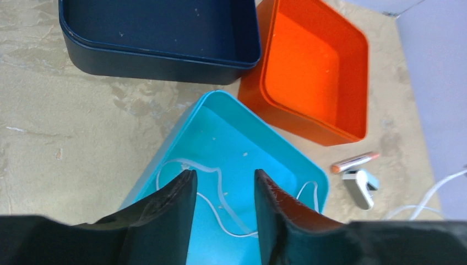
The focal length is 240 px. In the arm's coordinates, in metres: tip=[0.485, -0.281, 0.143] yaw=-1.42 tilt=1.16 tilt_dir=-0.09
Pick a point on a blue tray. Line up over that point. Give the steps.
Blue tray: pixel (221, 137)
Spot straight below the gripper: (174, 184)
Gap right in the picture ≈ 0.051 m
Gap up in the picture ≈ 0.056 m
Picture right, in the arm's axes = (cos(yaw), sin(yaw)) = (cos(-1.42), sin(-1.42)) = (0.150, -0.989)
Picture up, in the arm's axes = (-sin(yaw), cos(yaw)) = (0.989, 0.150)
Move = gap right · picture right + gap up · picture up = 0.051 · (0.150, -0.989) + 0.056 · (0.989, 0.150) = (0.063, -0.042) m
Target = tip + move = (0.485, -0.281) + (0.063, -0.042) = (0.548, -0.323) m
Distance to move = √(0.063² + (-0.042)²) = 0.076 m
Already lined up (within 0.02 m)? 0.076 ≥ 0.02, so no
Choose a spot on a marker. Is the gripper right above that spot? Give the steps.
Marker: pixel (365, 157)
Spot straight below the gripper: (174, 184)
Gap right in the picture ≈ 0.324 m
Gap up in the picture ≈ 0.054 m
Picture right, in the arm's axes = (cos(yaw), sin(yaw)) = (cos(-1.42), sin(-1.42)) = (0.150, -0.989)
Picture up, in the arm's axes = (-sin(yaw), cos(yaw)) = (0.989, 0.150)
Move = gap right · picture right + gap up · picture up = 0.324 · (0.150, -0.989) + 0.054 · (0.989, 0.150) = (0.102, -0.312) m
Target = tip + move = (0.485, -0.281) + (0.102, -0.312) = (0.587, -0.593) m
Distance to move = √(0.102² + (-0.312)²) = 0.328 m
Lined up (within 0.02 m)? 0.328 ≥ 0.02, so no
